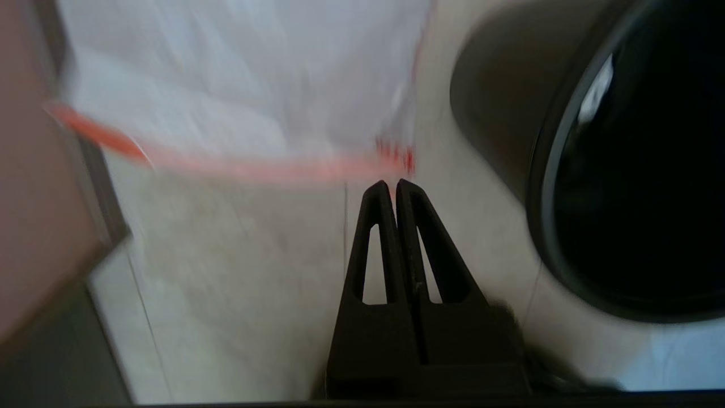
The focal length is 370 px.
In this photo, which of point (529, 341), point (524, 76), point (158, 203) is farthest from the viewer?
point (529, 341)

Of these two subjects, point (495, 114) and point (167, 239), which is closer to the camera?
point (495, 114)

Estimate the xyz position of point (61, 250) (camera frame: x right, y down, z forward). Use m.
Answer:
(-0.341, 0.048, 0.421)

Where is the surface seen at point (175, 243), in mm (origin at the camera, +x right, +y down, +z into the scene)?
(-259, 50, 519)

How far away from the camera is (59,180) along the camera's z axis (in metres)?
0.427

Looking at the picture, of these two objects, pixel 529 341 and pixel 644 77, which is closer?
pixel 644 77

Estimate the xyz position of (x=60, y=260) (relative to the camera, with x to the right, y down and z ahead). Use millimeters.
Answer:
(-339, 59, 418)

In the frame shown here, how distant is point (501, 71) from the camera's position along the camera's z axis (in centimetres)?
31.2

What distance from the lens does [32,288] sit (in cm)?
38.4

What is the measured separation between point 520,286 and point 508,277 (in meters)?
0.028

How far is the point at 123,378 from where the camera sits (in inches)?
24.05

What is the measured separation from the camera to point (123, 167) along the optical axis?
1.571 feet

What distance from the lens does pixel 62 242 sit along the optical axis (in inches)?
16.76

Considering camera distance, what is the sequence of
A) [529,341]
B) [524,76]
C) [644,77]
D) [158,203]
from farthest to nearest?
[529,341]
[158,203]
[644,77]
[524,76]

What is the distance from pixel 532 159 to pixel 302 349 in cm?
51.9

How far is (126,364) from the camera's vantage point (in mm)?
599

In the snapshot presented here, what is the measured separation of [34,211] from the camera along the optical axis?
0.397m

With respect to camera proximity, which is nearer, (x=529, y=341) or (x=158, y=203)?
(x=158, y=203)

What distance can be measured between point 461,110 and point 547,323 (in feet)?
1.362

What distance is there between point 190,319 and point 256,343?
4.27 inches

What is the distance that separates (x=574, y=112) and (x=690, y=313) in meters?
0.197

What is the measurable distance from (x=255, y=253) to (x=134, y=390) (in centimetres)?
34.8

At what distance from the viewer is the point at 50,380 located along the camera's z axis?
0.483 meters
